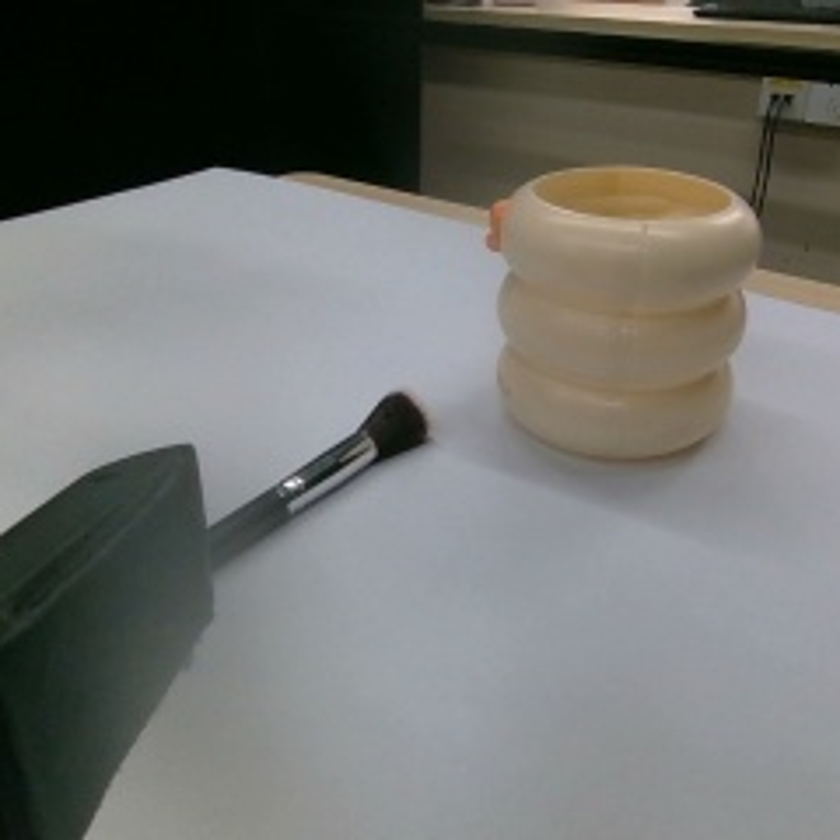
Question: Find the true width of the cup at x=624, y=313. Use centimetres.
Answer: 9.5 centimetres wide.

